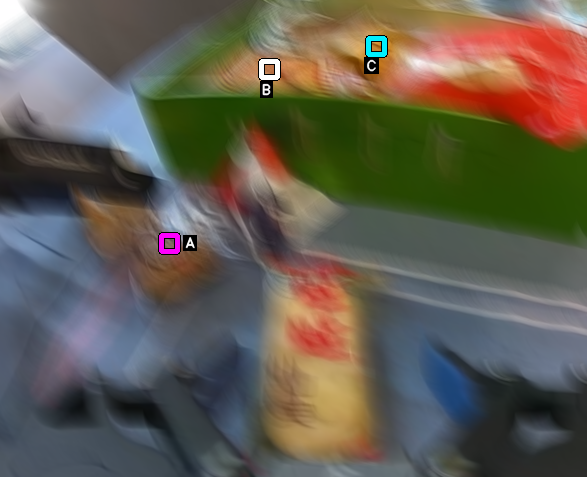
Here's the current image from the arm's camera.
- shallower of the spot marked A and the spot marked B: the spot marked A
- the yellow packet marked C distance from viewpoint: 23.3 centimeters
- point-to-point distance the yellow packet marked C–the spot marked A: 17.9 centimeters
